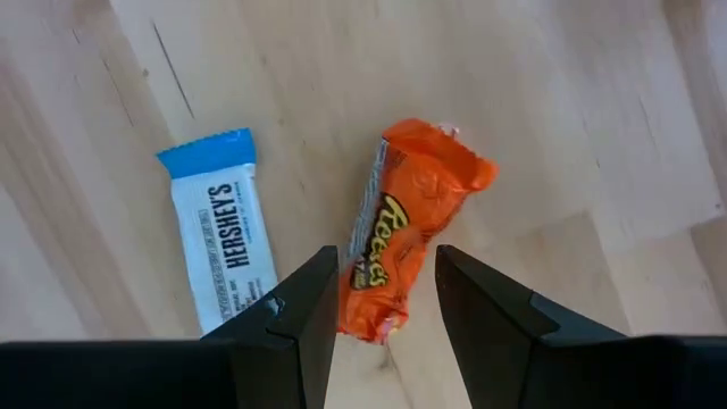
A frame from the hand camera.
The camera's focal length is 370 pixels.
Which half of the photo, right or left, would you crop off to get rid of the blue-and-white bar? -> left
To make the blue-and-white bar bump the orange packet seen at (408, 227) by a sideways shove, should the shove go rightward or leftward, as the camera sees it? -> rightward
